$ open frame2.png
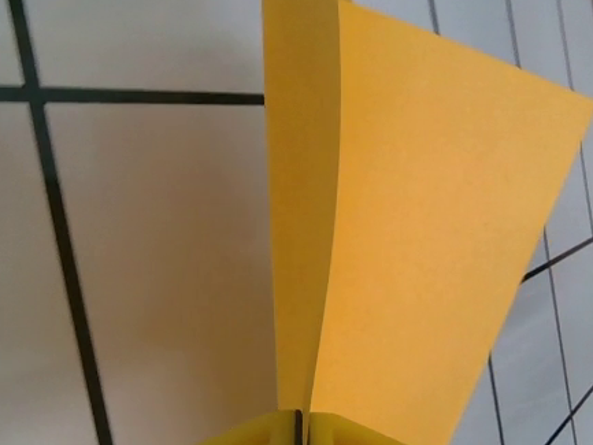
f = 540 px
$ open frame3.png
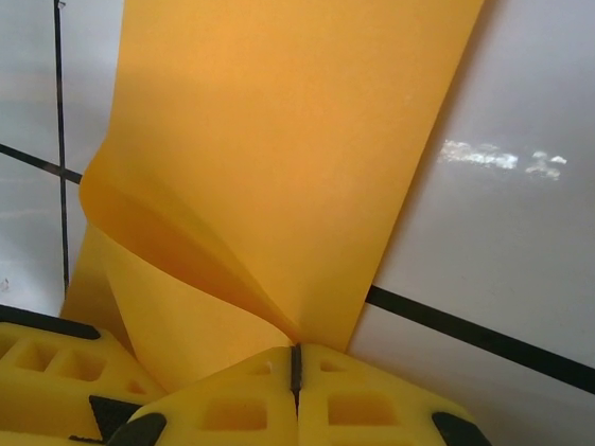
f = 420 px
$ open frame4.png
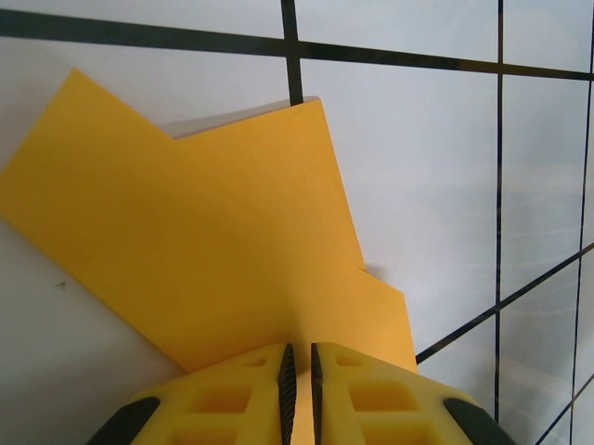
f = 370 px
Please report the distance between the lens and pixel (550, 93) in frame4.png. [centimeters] 17.0
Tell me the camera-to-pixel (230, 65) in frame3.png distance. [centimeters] 9.4
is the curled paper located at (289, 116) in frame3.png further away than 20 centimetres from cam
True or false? false
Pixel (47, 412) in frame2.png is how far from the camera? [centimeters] 11.9
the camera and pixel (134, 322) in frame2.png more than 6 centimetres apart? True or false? true
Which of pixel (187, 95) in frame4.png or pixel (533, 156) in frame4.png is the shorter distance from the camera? pixel (187, 95) in frame4.png
